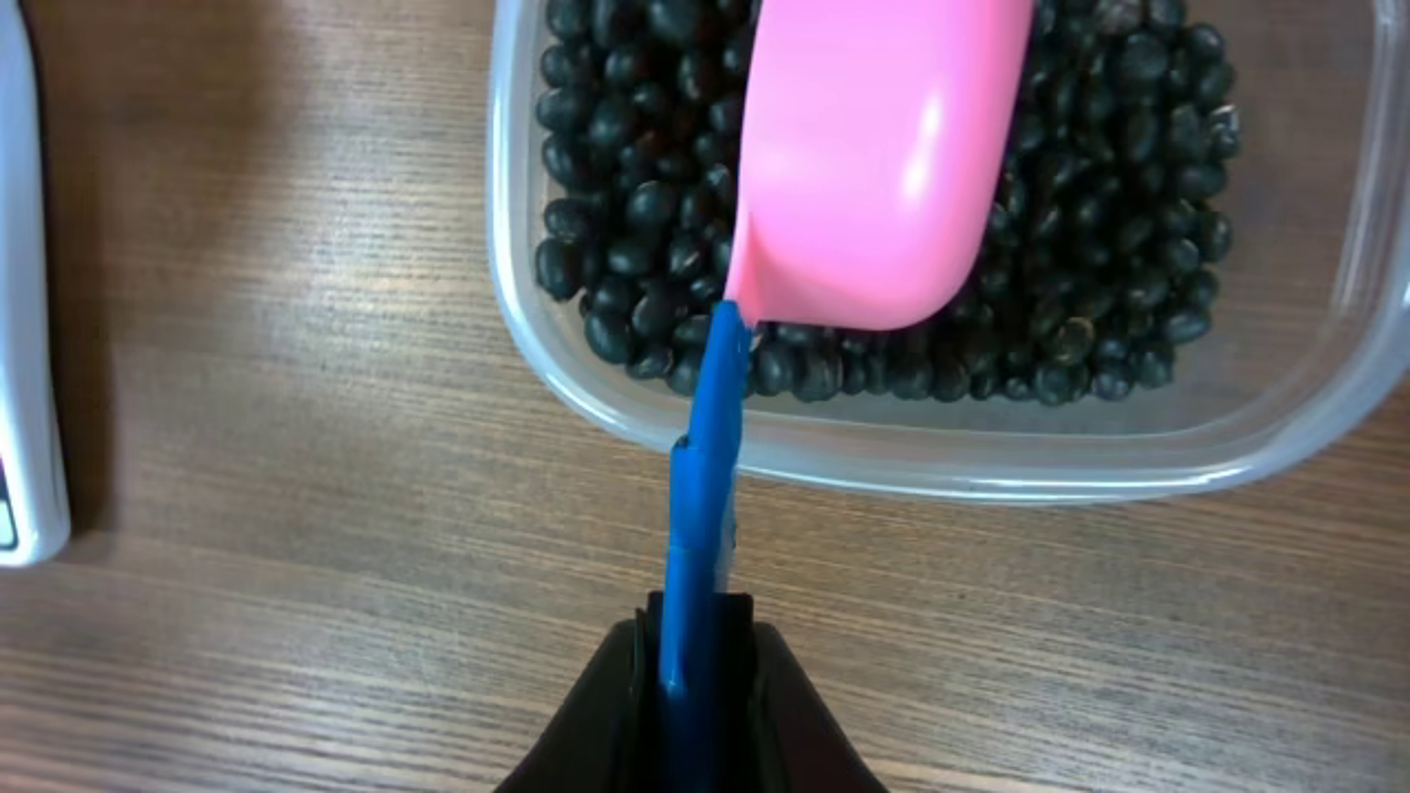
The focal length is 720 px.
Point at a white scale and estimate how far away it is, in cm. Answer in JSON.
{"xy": [31, 461], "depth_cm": 21.8}
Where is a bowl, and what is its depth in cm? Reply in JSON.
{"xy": [1294, 366], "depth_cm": 18.2}
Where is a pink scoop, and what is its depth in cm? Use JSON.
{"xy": [884, 75], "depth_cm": 10.7}
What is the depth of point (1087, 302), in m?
0.156
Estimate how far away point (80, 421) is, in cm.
23.3
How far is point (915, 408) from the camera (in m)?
0.159
